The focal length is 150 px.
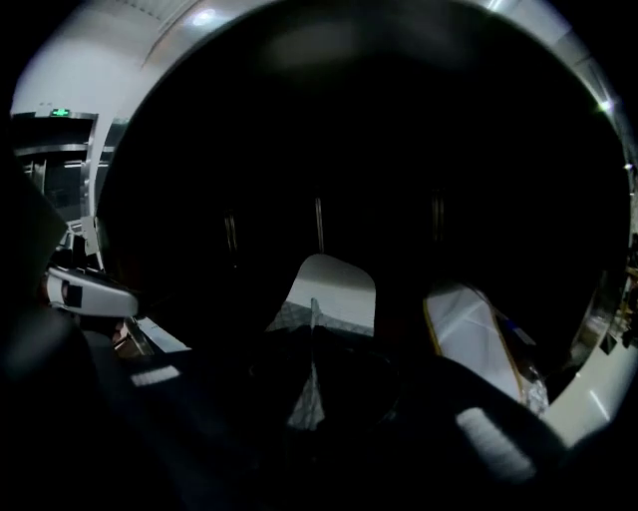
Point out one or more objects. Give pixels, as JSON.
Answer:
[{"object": "white slipper", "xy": [331, 288]}]

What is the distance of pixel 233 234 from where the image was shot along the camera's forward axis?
54.2 cm

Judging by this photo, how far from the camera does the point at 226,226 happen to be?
53.4cm
